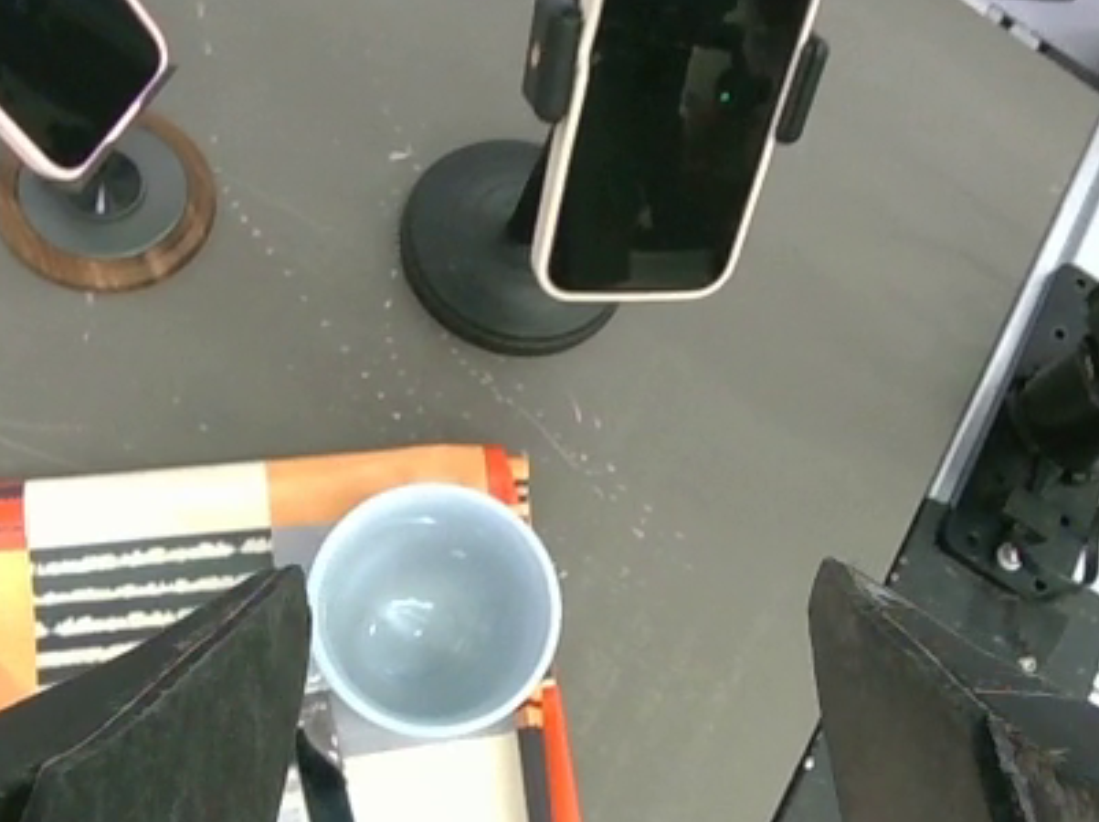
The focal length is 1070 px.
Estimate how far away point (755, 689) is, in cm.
48.1
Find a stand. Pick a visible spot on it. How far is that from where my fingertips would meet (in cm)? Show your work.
Where the fingertips would meet: at (555, 594), depth ≈ 14.9 cm
Stand: at (124, 228), depth ≈ 46.8 cm
Ahead = object depth - fingertip depth = 46.8 - 14.9 = 31.9 cm
Right of the fingertips ≈ -18.7 cm
Down from the fingertips ≈ -11.9 cm
Straight-line distance = sqrt(ahead^2 + right^2 + down^2) = sqrt(31.9^2 + (-18.7)^2 + (-11.9)^2) = 38.8 cm
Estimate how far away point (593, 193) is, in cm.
35.2
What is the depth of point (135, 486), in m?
0.429
